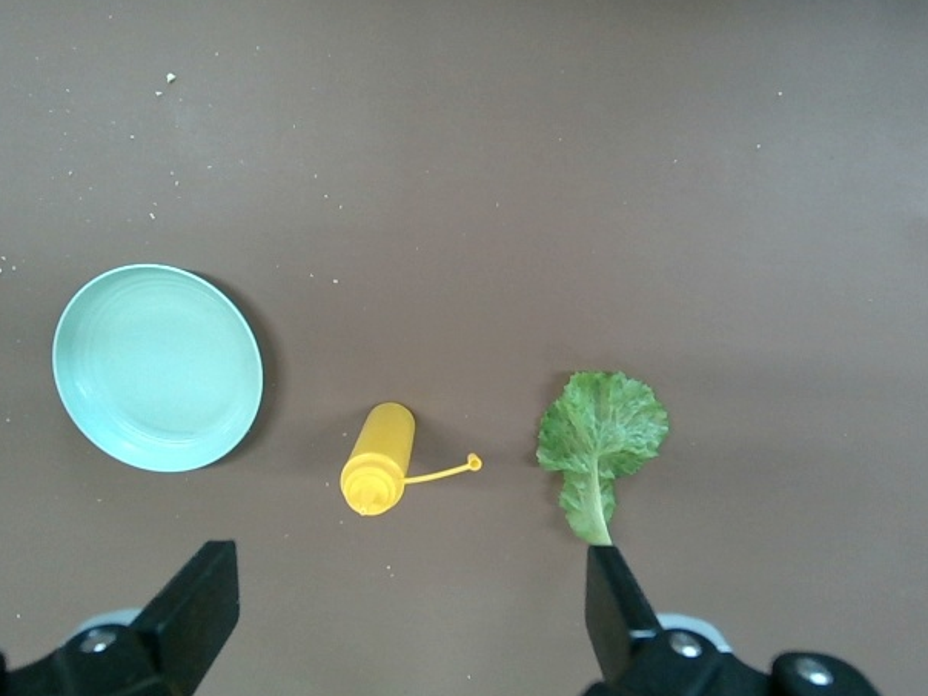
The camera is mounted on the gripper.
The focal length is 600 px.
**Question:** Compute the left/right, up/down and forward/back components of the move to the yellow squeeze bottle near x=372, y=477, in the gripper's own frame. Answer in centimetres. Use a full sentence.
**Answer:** In the tool frame, the offset from the fingertips to the yellow squeeze bottle near x=372, y=477 is 4.7 cm left, 6.6 cm down and 25.5 cm forward.

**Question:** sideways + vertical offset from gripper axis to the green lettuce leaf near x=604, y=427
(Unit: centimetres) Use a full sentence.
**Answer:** The in-plane displacement from the gripper axis to the green lettuce leaf near x=604, y=427 amounts to 15.2 cm right and 6.5 cm down.

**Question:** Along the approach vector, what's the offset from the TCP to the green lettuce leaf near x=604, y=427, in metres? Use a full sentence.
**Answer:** The remaining forward travel before the fingers are even with the green lettuce leaf near x=604, y=427 is 0.385 m.

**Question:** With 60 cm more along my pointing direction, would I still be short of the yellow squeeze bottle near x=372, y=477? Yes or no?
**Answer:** no

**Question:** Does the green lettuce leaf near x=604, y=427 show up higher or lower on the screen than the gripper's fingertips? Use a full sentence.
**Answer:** The green lettuce leaf near x=604, y=427 is higher in the picture.

